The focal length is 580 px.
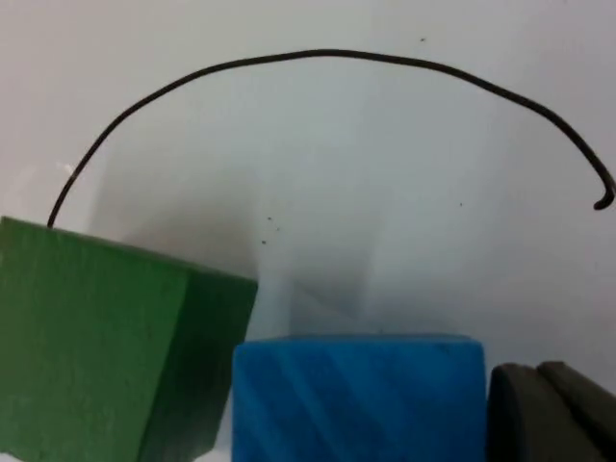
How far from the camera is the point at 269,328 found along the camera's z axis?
16.5cm

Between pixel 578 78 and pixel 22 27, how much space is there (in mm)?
170

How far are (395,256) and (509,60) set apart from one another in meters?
0.061

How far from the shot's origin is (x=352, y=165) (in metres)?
0.165

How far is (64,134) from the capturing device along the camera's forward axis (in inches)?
7.27

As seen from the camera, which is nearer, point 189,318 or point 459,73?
point 189,318

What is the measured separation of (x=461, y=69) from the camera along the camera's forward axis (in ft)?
0.533

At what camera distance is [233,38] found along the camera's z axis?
0.177 metres

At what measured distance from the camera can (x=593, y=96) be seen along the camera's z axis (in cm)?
15.5

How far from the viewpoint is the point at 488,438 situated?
0.114 meters

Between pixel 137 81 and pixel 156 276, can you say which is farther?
pixel 137 81

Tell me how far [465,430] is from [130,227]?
0.115m

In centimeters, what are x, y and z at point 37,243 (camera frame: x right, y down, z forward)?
(-5.8, -0.1, 12.6)

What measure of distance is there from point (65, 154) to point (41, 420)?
0.092m

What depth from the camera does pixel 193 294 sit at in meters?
0.123

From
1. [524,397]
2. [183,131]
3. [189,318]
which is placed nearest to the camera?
[524,397]

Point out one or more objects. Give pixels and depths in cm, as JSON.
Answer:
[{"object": "blue cube", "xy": [357, 395], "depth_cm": 10.8}, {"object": "green cube", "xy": [87, 347], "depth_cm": 12.1}]

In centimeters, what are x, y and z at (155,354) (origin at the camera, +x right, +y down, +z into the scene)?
(-3.0, 2.2, 11.8)
